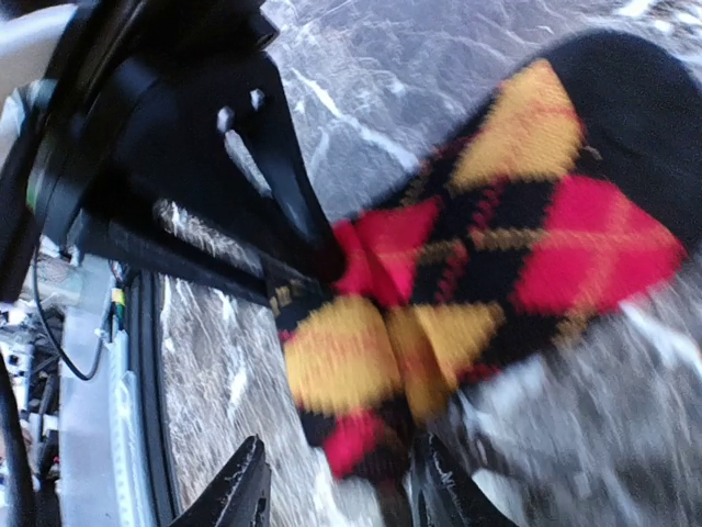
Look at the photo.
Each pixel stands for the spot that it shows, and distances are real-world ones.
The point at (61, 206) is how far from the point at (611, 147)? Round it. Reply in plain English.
My estimate is 15 centimeters.
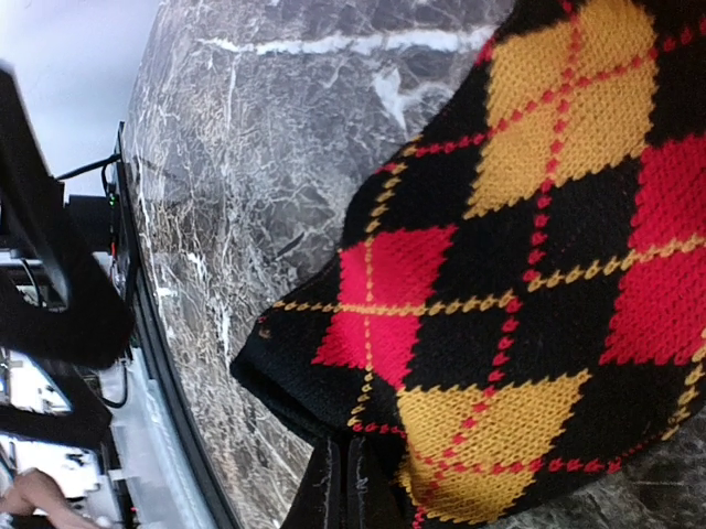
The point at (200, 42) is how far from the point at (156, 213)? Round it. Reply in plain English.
My estimate is 13 centimeters.
